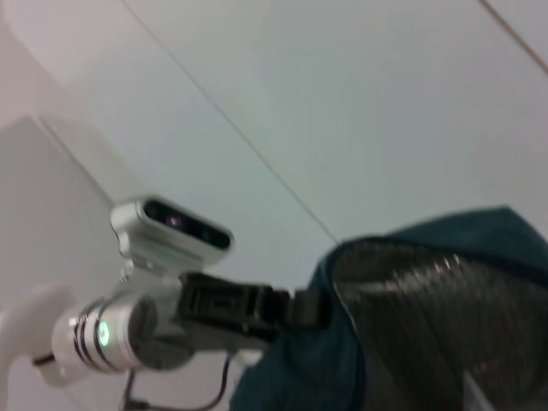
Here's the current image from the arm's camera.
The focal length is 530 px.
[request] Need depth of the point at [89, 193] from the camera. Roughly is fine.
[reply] 140 centimetres or so.
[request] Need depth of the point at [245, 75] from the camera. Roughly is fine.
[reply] 60 centimetres or so.
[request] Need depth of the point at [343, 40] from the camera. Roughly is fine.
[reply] 47 centimetres or so.
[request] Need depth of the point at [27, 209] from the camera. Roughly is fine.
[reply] 136 centimetres or so.
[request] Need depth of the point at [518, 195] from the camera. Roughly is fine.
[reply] 43 centimetres or so.
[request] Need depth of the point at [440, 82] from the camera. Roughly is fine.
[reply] 42 centimetres or so.
